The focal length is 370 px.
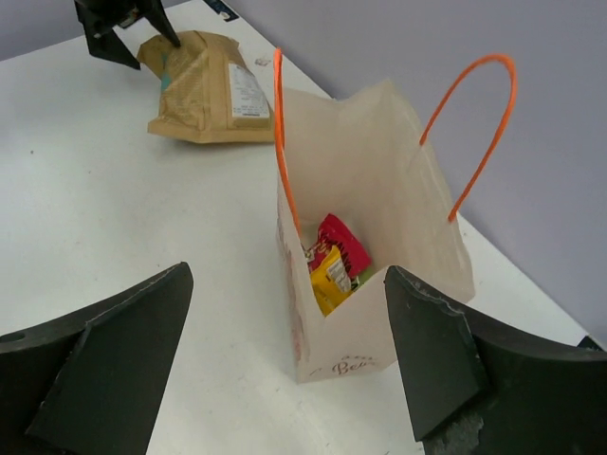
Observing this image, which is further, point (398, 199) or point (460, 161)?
point (460, 161)

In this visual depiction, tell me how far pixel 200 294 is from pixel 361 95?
32.6 cm

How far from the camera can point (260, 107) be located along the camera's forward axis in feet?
1.964

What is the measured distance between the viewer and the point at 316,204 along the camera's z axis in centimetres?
46.8

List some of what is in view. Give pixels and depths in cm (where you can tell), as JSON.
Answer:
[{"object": "yellow packet", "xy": [331, 277], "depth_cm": 40.6}, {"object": "paper bag", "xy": [368, 330]}, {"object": "red-pink packet", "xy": [343, 243]}]

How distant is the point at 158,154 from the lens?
606 mm

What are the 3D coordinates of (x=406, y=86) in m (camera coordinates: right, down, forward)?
(0.157, -0.224, 0.565)

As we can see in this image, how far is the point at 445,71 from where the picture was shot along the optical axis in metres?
0.498

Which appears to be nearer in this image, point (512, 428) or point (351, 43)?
point (512, 428)

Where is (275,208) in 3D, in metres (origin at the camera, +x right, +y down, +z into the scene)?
(-0.043, -0.039, 0.573)

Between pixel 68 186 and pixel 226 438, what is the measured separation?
43.4 centimetres

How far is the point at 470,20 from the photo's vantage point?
43.6cm

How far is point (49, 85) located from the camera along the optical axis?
0.667m

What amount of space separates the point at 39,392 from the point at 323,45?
712 mm

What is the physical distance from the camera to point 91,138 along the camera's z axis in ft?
2.007

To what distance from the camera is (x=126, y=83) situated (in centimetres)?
68.3

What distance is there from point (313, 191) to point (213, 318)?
0.208 meters

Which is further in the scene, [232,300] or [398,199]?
[232,300]
